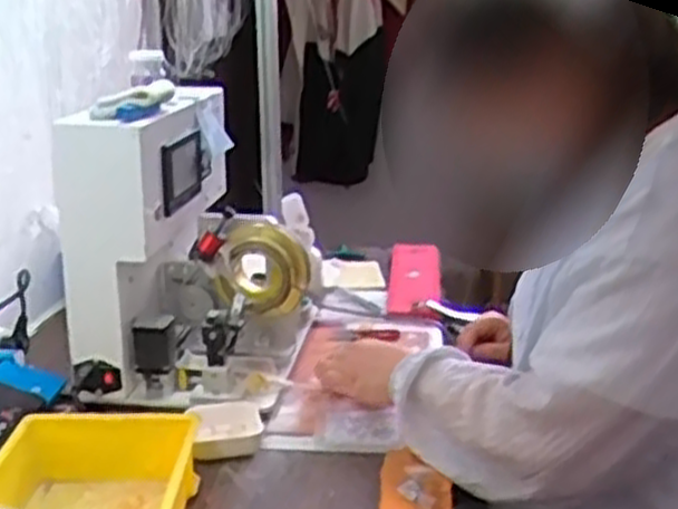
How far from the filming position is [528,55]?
0.84 meters

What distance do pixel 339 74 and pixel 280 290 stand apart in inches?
52.50

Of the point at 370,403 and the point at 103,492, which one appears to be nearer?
the point at 103,492

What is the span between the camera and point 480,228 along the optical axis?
1.10 meters

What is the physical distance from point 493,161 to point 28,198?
0.62 meters

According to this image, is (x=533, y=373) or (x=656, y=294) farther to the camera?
(x=533, y=373)

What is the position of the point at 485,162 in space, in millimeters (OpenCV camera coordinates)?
(173, -108, 1056)

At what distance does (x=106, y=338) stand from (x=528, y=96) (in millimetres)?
525

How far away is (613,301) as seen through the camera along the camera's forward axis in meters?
0.76

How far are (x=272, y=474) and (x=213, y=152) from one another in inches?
17.00

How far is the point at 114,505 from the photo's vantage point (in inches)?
33.76

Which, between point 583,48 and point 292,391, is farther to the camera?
point 292,391

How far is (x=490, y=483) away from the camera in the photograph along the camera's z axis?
0.86m

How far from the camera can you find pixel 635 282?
0.74 metres

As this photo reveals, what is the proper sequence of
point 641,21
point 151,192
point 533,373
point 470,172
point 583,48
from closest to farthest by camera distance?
point 641,21 → point 583,48 → point 533,373 → point 151,192 → point 470,172

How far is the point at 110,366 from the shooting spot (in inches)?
39.57

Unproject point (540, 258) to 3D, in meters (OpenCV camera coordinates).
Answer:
(0.218, 0.004, 0.975)

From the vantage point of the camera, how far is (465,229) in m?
1.14

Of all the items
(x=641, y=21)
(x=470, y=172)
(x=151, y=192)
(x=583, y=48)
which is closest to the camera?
(x=641, y=21)

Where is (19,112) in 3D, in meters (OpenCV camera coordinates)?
(-0.420, -0.187, 1.167)

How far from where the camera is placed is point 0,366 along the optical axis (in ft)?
3.38

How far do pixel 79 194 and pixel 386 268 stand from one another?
63.2 centimetres
